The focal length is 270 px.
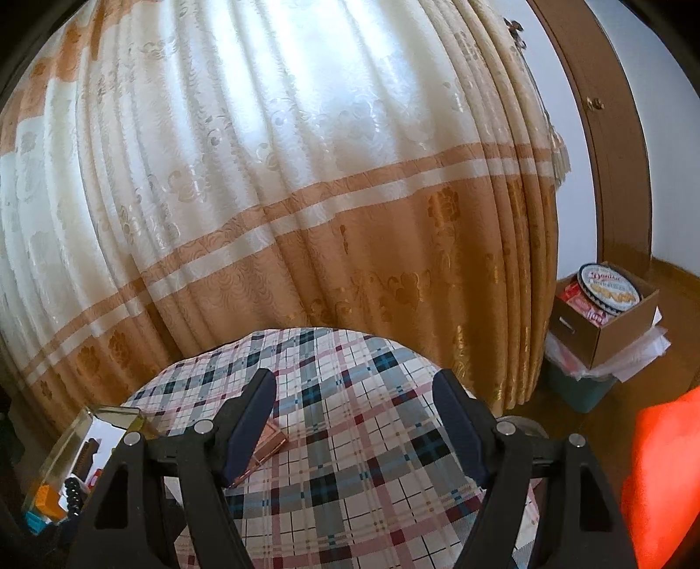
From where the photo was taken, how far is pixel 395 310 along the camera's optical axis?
0.58 meters

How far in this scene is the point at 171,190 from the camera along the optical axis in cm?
34.1

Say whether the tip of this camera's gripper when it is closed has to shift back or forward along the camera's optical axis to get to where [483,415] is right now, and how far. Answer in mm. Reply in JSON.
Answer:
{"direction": "back", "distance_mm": 52}

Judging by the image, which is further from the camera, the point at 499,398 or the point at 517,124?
the point at 499,398

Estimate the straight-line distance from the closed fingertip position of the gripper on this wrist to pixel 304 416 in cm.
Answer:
13.3

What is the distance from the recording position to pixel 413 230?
0.49m

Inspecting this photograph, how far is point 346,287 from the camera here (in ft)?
1.53

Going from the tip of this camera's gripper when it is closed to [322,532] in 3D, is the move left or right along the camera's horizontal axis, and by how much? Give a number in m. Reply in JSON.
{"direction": "left", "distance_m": 0.021}

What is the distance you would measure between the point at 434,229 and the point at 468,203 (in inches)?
3.86

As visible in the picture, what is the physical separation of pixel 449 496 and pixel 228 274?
1.406ft

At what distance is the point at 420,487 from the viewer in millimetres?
135

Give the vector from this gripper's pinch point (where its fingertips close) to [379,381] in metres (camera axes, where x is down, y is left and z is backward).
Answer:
(0.036, -0.023, -0.108)

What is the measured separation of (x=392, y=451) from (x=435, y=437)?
32mm

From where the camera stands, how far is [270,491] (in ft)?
0.54

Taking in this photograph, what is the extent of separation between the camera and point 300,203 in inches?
15.93

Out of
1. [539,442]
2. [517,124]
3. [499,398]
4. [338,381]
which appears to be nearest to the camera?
[539,442]

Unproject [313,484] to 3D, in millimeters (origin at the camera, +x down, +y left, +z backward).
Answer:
(135, 30, -164)

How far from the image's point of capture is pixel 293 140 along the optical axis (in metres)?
0.36

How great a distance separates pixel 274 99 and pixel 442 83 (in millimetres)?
299

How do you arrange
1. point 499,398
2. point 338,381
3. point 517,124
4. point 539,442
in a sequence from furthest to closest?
point 499,398, point 517,124, point 338,381, point 539,442

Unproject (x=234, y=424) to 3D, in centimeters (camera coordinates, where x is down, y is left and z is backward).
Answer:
(3.9, 3.7, -7.3)

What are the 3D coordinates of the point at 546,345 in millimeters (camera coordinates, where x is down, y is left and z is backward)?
(129, -573, -641)

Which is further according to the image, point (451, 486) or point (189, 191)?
point (189, 191)

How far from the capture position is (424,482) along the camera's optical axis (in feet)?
0.45

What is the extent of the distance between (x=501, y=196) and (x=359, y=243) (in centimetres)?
29.7

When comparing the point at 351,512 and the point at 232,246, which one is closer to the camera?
the point at 351,512

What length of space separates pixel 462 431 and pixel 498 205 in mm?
494
